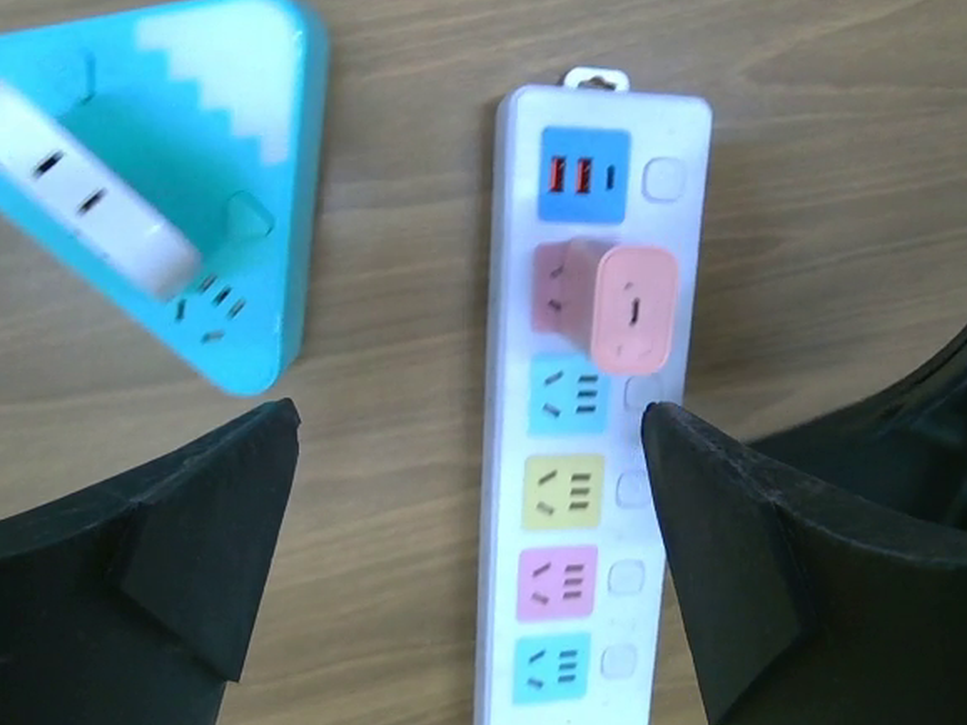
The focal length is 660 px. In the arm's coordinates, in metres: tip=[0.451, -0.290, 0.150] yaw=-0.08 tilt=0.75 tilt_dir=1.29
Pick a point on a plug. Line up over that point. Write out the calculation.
Plug: pixel (7, 131)
Spot straight below the gripper: (427, 332)
Gap right in the image ≈ -0.106 m
Gap up in the image ≈ 0.066 m
Image right, in the arm's axes = (cos(yaw), sin(yaw)) = (cos(-0.08), sin(-0.08)) = (0.997, -0.080)
Image up, in the arm's axes = (-sin(yaw), cos(yaw)) = (0.080, 0.997)
Move = gap right × image right + gap up × image up = -0.106 × (0.997, -0.080) + 0.066 × (0.080, 0.997) = (-0.100, 0.074) m
New position = tip + move = (0.451, -0.290) + (-0.100, 0.074) = (0.351, -0.216) m
Length of the move = √((-0.100)² + 0.074²) = 0.124 m
Lined up to begin with (within 0.02 m)? 0.124 ≥ 0.02, so no
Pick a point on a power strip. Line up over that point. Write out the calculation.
Power strip: pixel (600, 164)
Spot straight below the gripper: (427, 332)
Gap right in the image ≈ 0.062 m
Gap up in the image ≈ 0.065 m
Image right, in the arm's axes = (cos(yaw), sin(yaw)) = (cos(-0.08), sin(-0.08)) = (0.997, -0.080)
Image up, in the arm's axes = (-sin(yaw), cos(yaw)) = (0.080, 0.997)
Move = gap right × image right + gap up × image up = 0.062 × (0.997, -0.080) + 0.065 × (0.080, 0.997) = (0.067, 0.060) m
New position = tip + move = (0.451, -0.290) + (0.067, 0.060) = (0.518, -0.230) m
Length of the move = √(0.067² + 0.060²) = 0.090 m
Lined up to begin with (within 0.02 m)? 0.090 ≥ 0.02, so no
